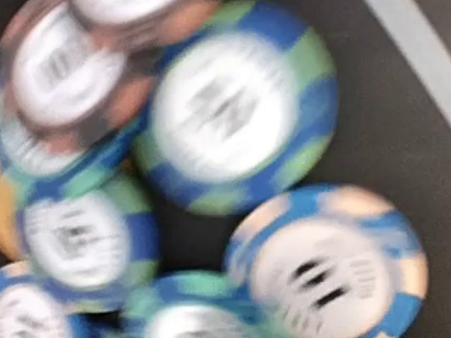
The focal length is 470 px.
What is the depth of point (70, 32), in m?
0.086
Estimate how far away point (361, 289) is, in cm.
8.3
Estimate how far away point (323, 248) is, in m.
0.084
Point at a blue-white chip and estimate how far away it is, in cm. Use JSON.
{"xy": [329, 257], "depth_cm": 8.4}
